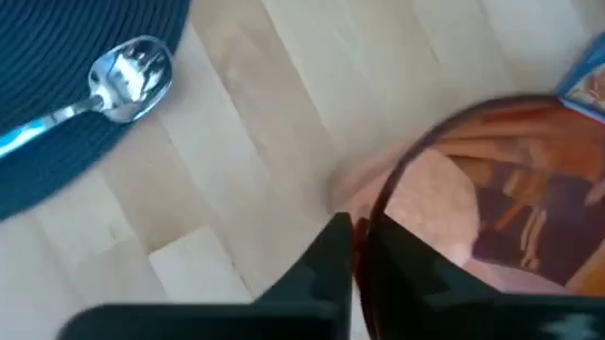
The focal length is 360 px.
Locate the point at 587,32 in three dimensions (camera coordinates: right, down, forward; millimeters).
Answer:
(210, -101, 256)

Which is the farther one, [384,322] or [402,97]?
[402,97]

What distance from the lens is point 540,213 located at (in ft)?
0.445

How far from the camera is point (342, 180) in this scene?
0.786 feet

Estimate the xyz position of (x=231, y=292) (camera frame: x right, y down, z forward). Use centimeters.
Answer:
(-4.6, 7.9, 23.2)

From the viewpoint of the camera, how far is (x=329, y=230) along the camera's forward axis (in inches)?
3.53

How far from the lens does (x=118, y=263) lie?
227 millimetres

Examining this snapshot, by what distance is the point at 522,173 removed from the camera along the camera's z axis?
0.135m

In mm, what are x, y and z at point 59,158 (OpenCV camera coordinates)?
(-148, -7, 223)

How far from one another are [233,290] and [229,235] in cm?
3.6

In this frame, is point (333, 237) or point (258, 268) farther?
point (258, 268)

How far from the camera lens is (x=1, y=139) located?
0.208 meters

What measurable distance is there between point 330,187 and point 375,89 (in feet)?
0.239

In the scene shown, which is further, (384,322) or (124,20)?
(124,20)

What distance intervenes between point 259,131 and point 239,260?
0.084 metres

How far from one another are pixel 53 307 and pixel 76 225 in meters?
0.052

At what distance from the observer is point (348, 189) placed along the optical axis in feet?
0.786

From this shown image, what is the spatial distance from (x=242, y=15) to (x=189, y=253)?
158mm

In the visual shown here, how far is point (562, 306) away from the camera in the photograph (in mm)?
34

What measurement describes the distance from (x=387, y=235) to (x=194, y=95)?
0.602ft

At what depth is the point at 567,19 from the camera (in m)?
0.255
